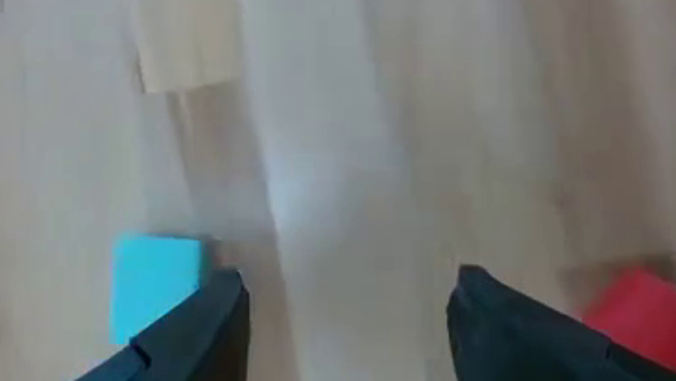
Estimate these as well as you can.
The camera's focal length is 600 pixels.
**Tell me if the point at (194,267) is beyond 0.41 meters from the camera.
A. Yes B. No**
B.

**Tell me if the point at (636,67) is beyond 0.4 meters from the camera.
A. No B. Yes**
A.

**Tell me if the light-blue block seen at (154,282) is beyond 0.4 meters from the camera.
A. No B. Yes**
A.

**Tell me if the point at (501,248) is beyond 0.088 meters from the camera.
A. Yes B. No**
A.

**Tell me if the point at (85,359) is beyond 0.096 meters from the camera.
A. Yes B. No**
A.

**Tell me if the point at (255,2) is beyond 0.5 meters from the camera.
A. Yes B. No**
B.

